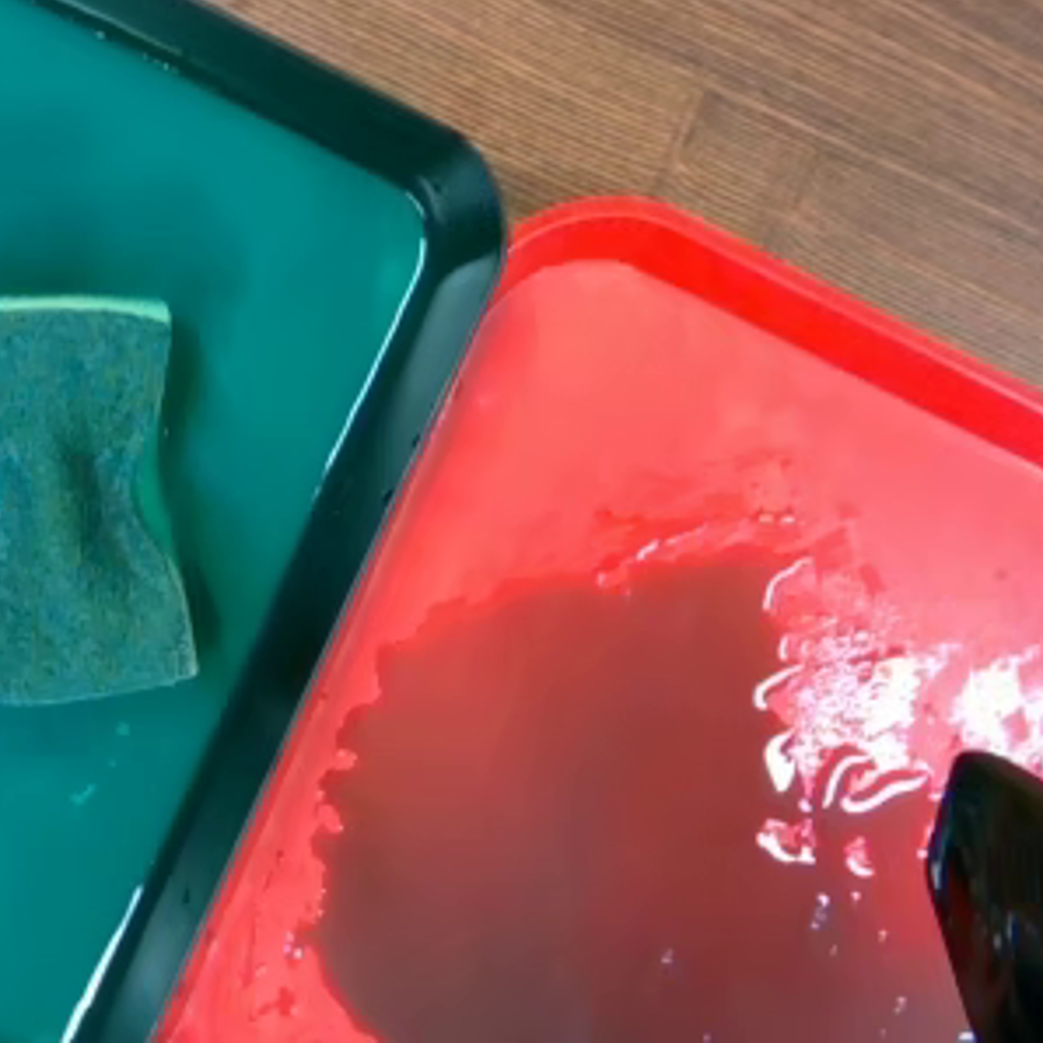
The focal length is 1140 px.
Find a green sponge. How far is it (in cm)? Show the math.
Position in the image: (61, 495)
Endpoints: (39, 297), (69, 702)
Size in pixels = sqrt((69 - 39)^2 + (702 - 297)^2) = 406 px
Actual size ≈ 8.7 cm
Depth = focal length * actual size / size in pixels = 1140 * 8.7 / 406 = 24.4 cm
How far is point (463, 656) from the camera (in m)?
0.30
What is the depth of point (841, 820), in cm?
32.2
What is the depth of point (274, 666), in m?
0.28
